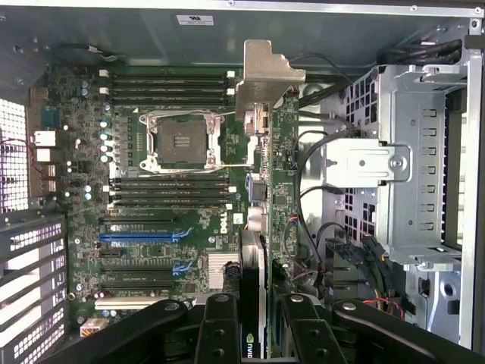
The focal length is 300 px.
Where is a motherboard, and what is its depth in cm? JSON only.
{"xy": [151, 197], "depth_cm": 36.3}
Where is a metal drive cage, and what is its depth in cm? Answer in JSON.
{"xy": [424, 174], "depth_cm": 29.8}
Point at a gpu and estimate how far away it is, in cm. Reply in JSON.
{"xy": [249, 277], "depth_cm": 13.4}
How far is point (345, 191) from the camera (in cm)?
38.2
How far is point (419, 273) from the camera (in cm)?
28.9
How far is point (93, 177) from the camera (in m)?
0.361
